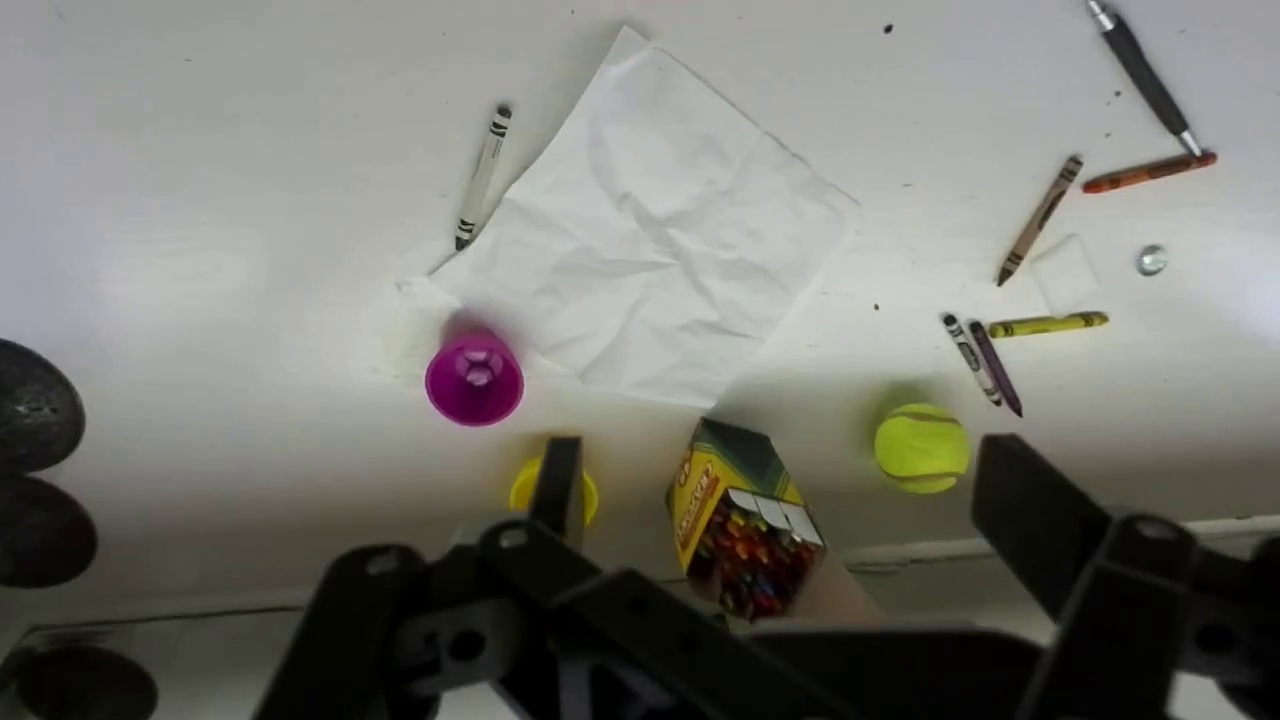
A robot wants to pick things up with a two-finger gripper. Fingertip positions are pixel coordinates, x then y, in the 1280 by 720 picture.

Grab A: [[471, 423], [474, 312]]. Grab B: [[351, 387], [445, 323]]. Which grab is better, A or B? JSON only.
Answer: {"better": "A", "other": "slips"}

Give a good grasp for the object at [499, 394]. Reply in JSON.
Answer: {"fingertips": [[414, 357], [539, 380]]}

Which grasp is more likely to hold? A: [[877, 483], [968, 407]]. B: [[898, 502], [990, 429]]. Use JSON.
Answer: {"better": "A", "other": "slips"}

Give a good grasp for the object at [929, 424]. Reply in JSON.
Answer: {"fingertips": [[866, 472], [961, 402]]}

